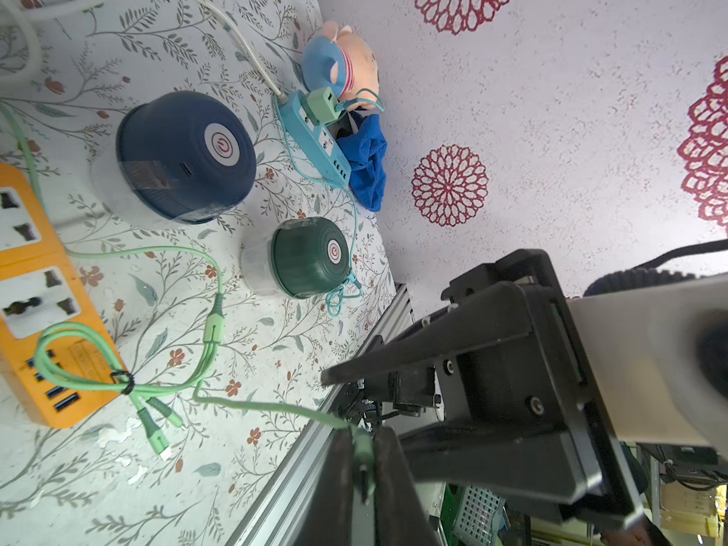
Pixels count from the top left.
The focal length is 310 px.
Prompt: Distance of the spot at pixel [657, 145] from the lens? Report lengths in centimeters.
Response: 52.3 cm

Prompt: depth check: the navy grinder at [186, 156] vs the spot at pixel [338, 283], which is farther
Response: the spot at pixel [338, 283]

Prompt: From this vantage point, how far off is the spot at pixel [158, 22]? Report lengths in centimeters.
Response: 31.4 cm

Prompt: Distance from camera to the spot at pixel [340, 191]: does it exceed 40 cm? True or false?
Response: true

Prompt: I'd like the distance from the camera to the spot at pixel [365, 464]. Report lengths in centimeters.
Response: 7.7 cm

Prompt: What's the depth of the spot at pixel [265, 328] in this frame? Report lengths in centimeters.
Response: 38.5 cm

